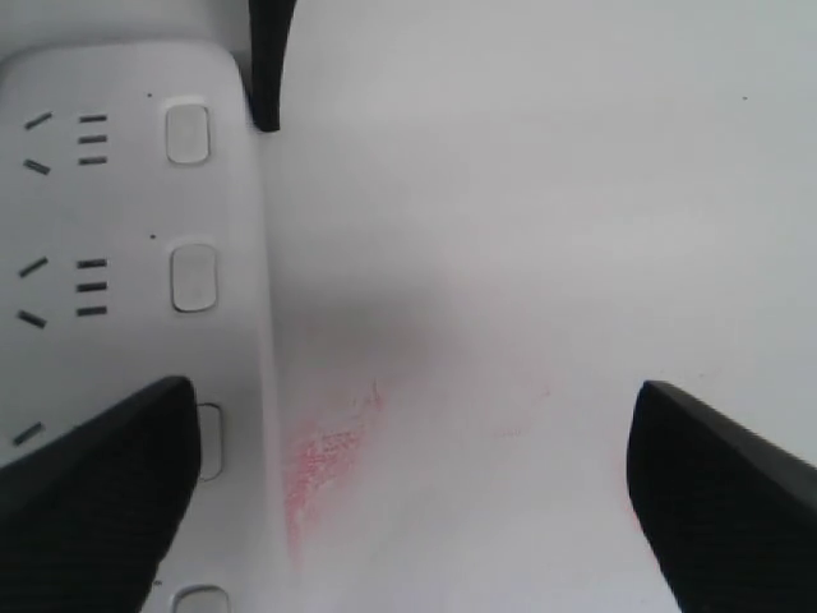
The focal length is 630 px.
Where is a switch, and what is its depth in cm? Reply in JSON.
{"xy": [194, 280], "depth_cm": 16.5}
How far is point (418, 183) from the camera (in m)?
0.207
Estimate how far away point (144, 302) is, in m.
0.162
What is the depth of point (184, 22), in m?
0.212
